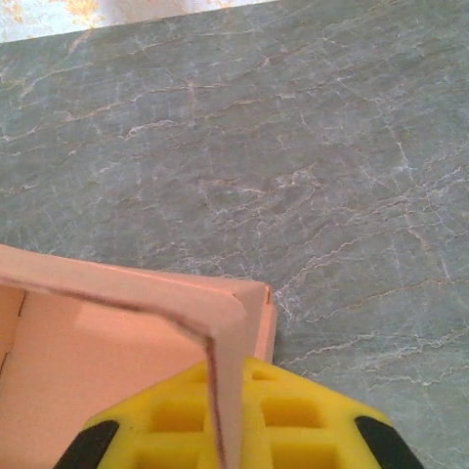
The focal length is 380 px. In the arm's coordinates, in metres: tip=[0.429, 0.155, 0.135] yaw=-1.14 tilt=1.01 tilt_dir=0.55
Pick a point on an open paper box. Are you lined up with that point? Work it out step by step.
Open paper box: pixel (82, 362)
Where the gripper would land if lowered straight down: (277, 418)
Gap right in the image: about -0.108 m
Gap up in the image: about 0.030 m
Image right, in the arm's axes = (cos(yaw), sin(yaw)) = (cos(-1.14), sin(-1.14)) = (0.418, -0.909)
Image up, in the arm's axes = (-sin(yaw), cos(yaw)) = (0.909, 0.418)
Move = gap right * image right + gap up * image up = -0.108 * (0.418, -0.909) + 0.030 * (0.909, 0.418) = (-0.018, 0.111) m
Target = tip + move = (0.429, 0.155) + (-0.018, 0.111) = (0.411, 0.266) m
Distance to move = sqrt((-0.018)^2 + 0.111^2) = 0.112 m
Lined up (within 0.02 m)? 0.112 >= 0.02, so no
